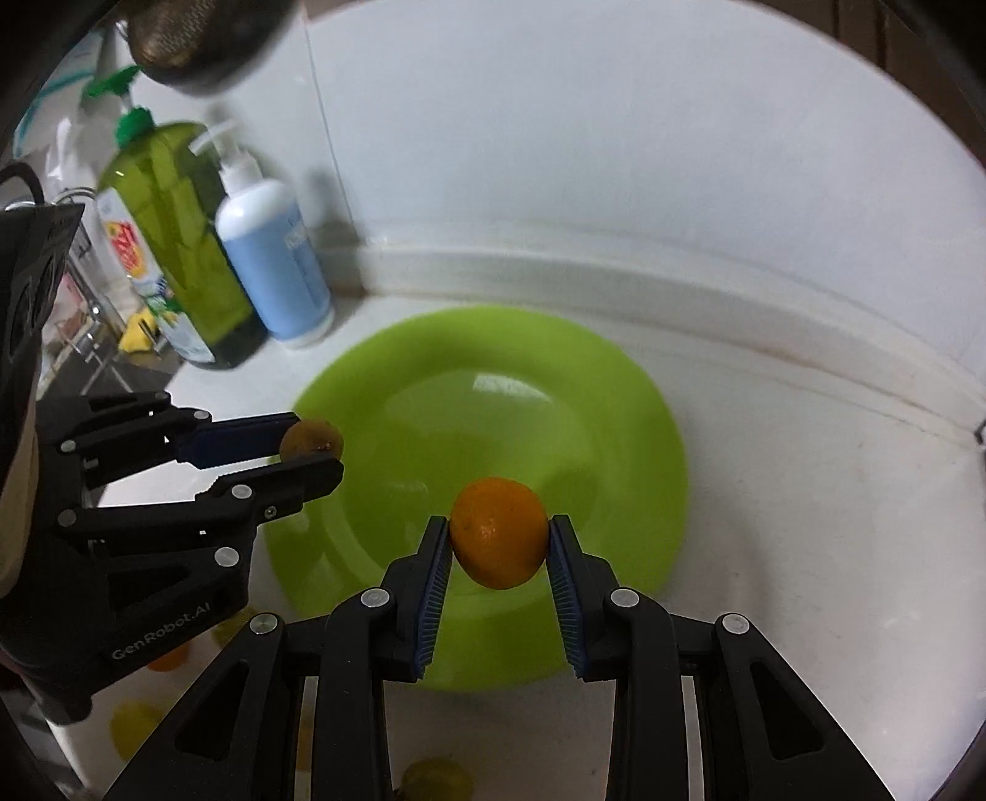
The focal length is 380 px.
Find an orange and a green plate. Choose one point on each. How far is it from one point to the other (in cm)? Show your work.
Orange: at (498, 524), depth ≈ 10.4 cm
Green plate: at (450, 398), depth ≈ 22.1 cm
Offset across the image ≈ 5.1 cm
Depth offset = 22.1 − 10.4 = 11.7 cm
Distance = √(offset across the image² + depth offset²) = √(5.1² + 11.7²) = 12.8 cm
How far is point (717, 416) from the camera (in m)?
0.21
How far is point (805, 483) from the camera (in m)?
0.17
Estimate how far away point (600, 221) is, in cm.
22.1
